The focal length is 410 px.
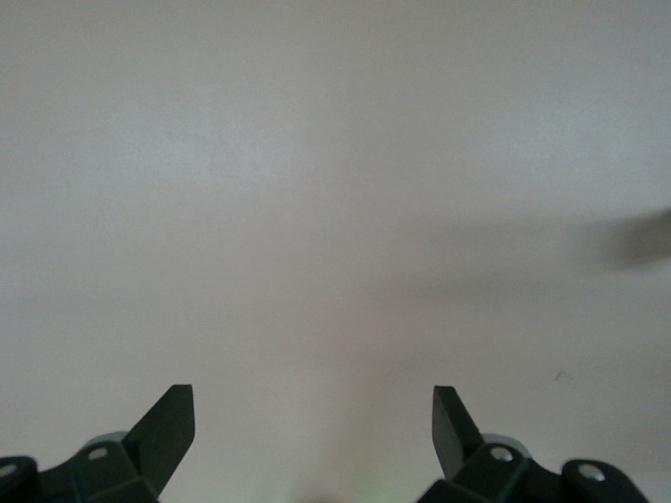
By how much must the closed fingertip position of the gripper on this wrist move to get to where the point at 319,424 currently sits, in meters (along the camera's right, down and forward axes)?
(-0.022, 0.218, 0.507)

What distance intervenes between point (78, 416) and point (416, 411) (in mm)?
565

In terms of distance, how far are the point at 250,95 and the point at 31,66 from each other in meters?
0.315

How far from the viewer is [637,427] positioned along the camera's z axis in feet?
2.174

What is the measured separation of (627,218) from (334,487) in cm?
63.7

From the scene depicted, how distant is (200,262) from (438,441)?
54.7cm

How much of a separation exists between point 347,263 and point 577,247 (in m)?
0.349

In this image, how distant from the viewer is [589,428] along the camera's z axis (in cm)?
66.4

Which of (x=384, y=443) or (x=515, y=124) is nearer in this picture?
(x=515, y=124)

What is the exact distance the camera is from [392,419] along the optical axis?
2.188 feet

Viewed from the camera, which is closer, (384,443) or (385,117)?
(385,117)

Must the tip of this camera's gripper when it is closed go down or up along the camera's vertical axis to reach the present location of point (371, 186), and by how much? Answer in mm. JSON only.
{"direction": "up", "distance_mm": 165}

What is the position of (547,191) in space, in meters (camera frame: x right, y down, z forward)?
(0.309, -0.096, 0.597)

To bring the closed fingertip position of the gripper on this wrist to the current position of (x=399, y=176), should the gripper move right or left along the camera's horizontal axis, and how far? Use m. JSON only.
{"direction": "right", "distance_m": 0.100}

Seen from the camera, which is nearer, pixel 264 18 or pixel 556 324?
pixel 264 18

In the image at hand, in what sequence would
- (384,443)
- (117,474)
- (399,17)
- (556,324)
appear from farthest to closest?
1. (384,443)
2. (556,324)
3. (399,17)
4. (117,474)

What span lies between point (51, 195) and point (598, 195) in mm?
819

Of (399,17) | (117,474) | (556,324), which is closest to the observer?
(117,474)

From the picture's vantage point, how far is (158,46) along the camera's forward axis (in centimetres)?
57.0

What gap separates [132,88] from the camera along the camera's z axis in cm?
58.1

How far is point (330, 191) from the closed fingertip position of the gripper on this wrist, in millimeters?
466

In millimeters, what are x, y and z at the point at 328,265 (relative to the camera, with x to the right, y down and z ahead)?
(-15, 15, 622)

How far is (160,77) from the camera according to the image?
57.7cm

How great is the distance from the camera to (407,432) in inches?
26.41

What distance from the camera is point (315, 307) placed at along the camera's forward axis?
2.083 ft

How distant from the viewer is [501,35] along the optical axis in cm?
56.0

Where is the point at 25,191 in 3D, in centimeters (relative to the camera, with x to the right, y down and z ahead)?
(-47.4, -9.8, 60.9)
